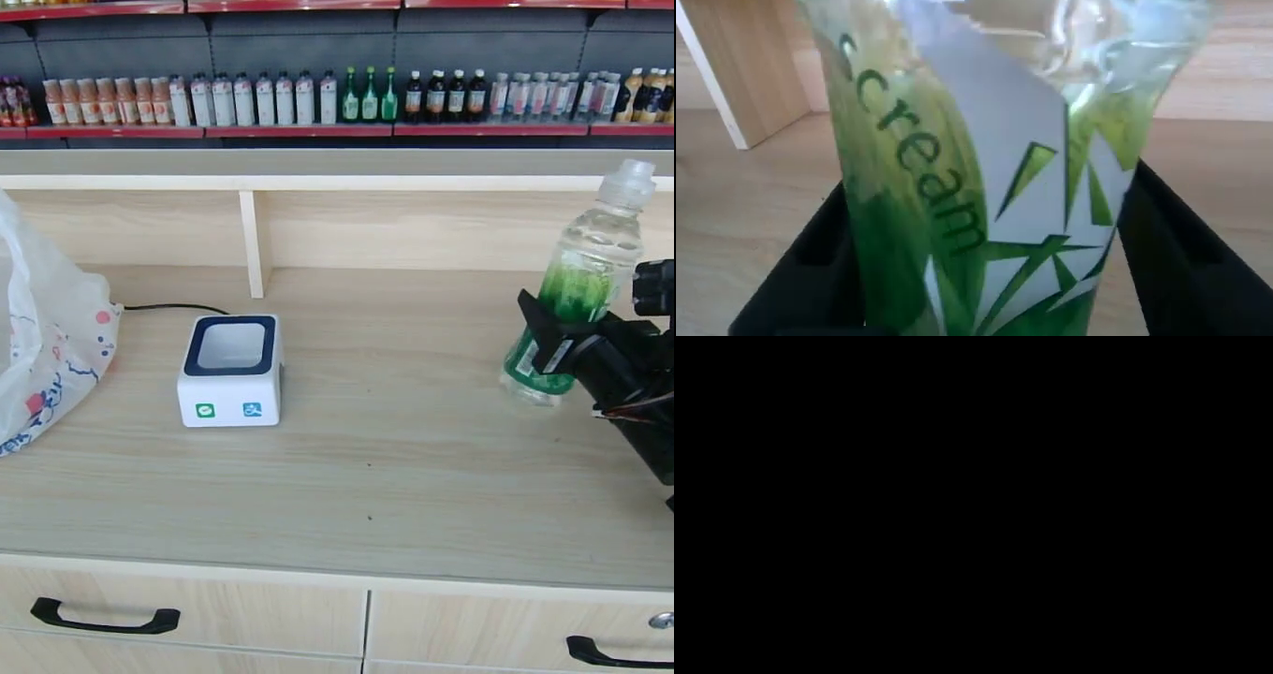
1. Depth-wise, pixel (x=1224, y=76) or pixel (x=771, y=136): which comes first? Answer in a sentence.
Checking pixel (x=1224, y=76) against pixel (x=771, y=136), the one with less depth is pixel (x=1224, y=76).
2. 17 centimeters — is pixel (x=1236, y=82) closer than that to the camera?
no
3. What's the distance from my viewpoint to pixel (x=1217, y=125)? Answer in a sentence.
The camera sees pixel (x=1217, y=125) at a depth of 31.6 centimeters.
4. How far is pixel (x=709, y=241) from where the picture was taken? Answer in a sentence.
Seen from the camera, pixel (x=709, y=241) lies at a depth of 27.1 centimeters.
